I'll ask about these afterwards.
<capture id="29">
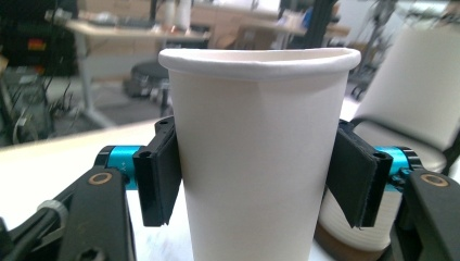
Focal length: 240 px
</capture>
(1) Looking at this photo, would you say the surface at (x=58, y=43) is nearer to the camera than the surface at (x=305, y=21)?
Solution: Yes
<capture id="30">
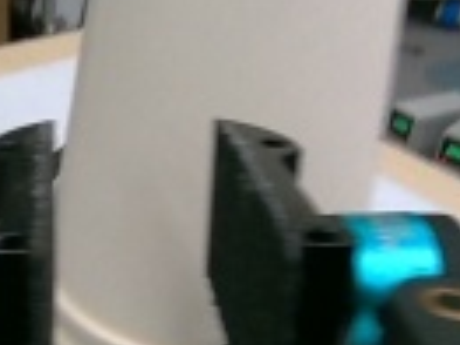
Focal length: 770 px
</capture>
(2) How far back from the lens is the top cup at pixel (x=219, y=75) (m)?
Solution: 0.14 m
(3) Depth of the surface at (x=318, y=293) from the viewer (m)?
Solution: 0.08 m
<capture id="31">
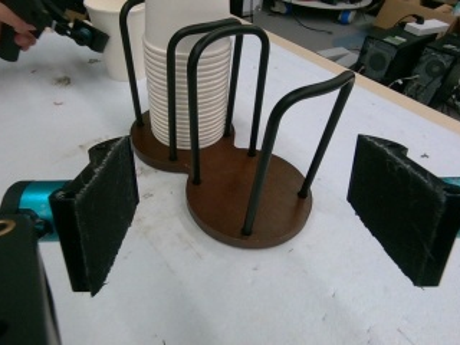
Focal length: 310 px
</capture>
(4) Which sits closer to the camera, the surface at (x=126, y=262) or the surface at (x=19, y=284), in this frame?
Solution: The surface at (x=19, y=284)
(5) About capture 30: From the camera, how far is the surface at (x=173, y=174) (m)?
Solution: 0.14 m
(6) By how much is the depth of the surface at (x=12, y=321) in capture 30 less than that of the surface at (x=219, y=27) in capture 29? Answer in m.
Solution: 2.66 m
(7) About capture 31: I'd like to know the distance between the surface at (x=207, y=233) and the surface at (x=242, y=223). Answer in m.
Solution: 0.03 m
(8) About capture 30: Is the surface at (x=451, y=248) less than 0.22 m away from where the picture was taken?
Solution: Yes
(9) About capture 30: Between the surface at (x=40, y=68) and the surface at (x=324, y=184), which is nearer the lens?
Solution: The surface at (x=324, y=184)
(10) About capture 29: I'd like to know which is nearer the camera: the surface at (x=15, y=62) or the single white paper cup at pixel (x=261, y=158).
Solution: The single white paper cup at pixel (x=261, y=158)
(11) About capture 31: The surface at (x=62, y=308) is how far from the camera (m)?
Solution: 0.19 m
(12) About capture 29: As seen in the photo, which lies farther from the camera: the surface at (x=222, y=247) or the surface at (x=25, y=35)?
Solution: The surface at (x=25, y=35)
